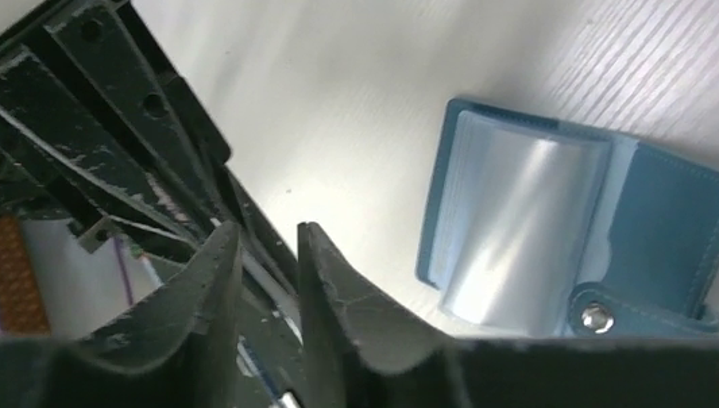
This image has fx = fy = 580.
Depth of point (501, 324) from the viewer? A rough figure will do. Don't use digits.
two hundred eighty-six millimetres
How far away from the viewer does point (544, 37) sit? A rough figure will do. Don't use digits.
two hundred seventy-eight millimetres
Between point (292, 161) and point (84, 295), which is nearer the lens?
point (292, 161)
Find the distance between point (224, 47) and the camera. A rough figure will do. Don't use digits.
four hundred thirty-two millimetres
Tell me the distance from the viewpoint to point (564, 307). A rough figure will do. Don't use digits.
two hundred seventy-nine millimetres
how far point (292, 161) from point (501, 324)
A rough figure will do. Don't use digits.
one hundred eighty-one millimetres
